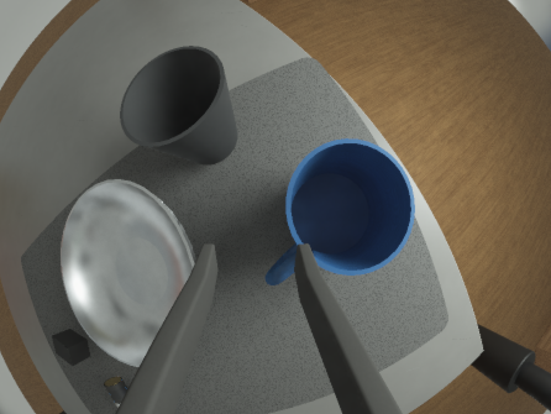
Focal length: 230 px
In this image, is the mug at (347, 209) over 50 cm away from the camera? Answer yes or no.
No.

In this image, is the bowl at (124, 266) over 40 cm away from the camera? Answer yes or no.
No.

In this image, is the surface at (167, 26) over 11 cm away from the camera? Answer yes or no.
Yes.

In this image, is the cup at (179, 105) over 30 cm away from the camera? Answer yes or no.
No.

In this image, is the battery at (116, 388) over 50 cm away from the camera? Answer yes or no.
No.

